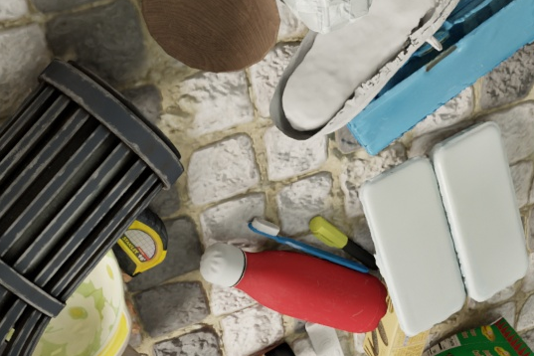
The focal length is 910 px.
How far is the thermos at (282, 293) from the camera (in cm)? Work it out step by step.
Edges: (202, 255), (385, 312)
Physical size across the view ≈ 21.4 cm
Size in pixels = √((385 − 202)² + (312 − 255)²) = 192 px
Distance = focal length × physical size / size in pixels = 910 × 21.4 / 192 = 101.4 cm
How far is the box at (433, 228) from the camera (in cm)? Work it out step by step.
Edges: (436, 145), (491, 298)
Physical size across the view ≈ 18.3 cm
Size in pixels = √((491 − 436)² + (298 − 145)²) = 163 px
Distance = focal length × physical size / size in pixels = 910 × 18.3 / 163 = 102.2 cm
